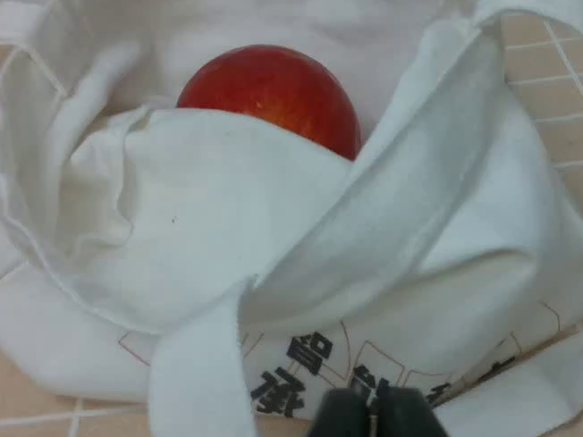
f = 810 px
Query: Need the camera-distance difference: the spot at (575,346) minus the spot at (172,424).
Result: approx. 10 cm
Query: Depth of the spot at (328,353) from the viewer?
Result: approx. 27 cm
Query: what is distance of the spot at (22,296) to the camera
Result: approx. 31 cm
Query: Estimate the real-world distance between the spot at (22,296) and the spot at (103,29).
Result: approx. 12 cm
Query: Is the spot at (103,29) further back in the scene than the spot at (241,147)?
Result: yep
